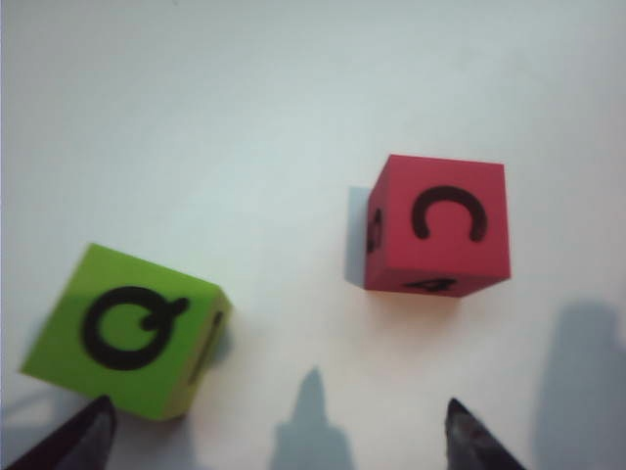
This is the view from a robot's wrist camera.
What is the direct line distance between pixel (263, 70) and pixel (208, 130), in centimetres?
approx. 5.0 cm

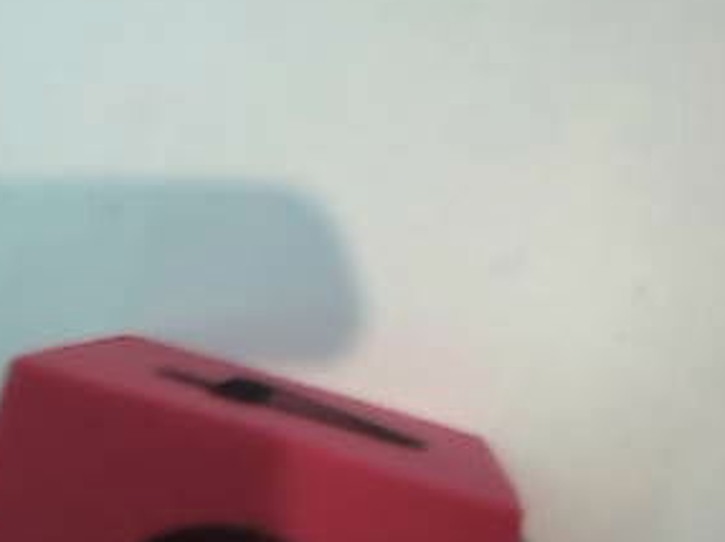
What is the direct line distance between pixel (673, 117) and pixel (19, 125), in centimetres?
approx. 8.9 cm

